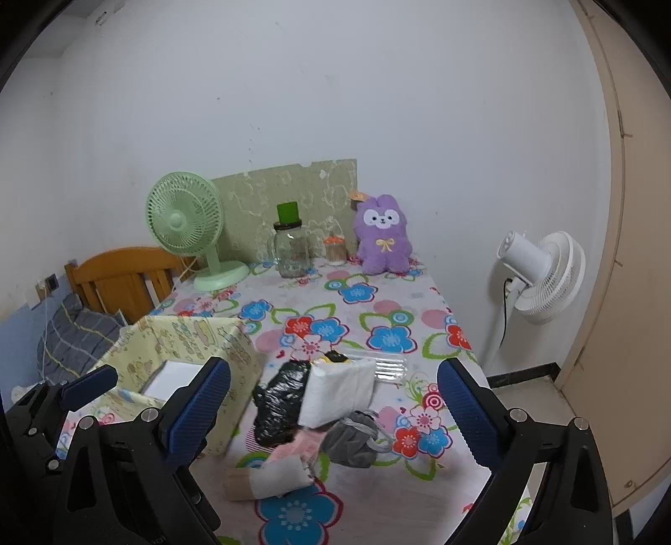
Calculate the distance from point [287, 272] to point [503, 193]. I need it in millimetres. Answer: They're about 699 millimetres apart.
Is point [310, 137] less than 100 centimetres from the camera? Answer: Yes.
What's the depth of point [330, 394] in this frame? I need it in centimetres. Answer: Looks like 23.4 centimetres.
